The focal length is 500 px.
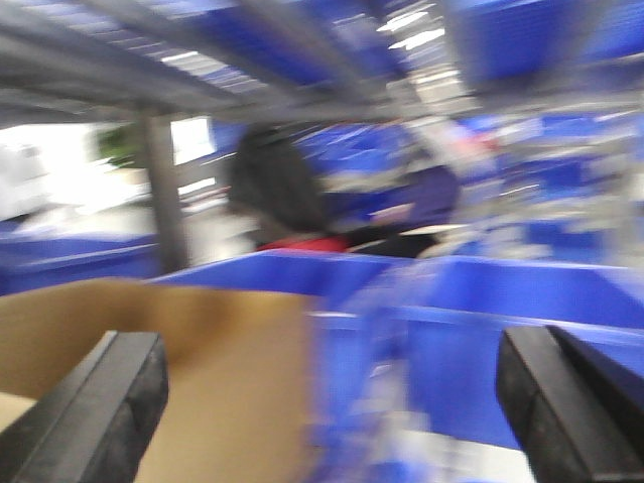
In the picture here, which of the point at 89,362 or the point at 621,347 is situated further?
the point at 621,347

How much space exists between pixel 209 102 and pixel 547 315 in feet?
2.412

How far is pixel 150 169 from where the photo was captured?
0.967 m

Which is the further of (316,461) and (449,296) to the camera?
(449,296)

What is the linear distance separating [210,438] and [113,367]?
0.895ft

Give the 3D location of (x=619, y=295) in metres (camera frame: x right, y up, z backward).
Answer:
(0.509, -0.093, -0.865)

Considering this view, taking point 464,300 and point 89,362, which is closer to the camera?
point 89,362

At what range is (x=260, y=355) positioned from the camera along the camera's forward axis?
409 mm

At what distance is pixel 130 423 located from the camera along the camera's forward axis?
98 mm

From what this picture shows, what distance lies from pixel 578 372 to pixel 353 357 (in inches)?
21.10

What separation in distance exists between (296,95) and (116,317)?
503 millimetres

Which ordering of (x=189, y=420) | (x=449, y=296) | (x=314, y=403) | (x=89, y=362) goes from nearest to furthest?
(x=89, y=362), (x=189, y=420), (x=314, y=403), (x=449, y=296)

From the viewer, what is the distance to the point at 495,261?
0.957 m

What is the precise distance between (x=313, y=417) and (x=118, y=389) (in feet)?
1.513

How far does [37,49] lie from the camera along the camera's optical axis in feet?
1.957

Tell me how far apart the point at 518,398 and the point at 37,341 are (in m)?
0.582

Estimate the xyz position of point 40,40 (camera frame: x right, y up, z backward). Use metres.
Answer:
(-0.327, 0.234, -0.575)

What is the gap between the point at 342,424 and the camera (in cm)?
60.8

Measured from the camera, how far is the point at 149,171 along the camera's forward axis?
968mm

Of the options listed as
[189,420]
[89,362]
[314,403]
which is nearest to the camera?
[89,362]

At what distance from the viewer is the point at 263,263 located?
0.972 metres

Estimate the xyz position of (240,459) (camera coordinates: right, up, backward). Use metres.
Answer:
(-0.063, -0.169, -0.396)

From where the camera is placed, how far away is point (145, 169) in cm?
96.6
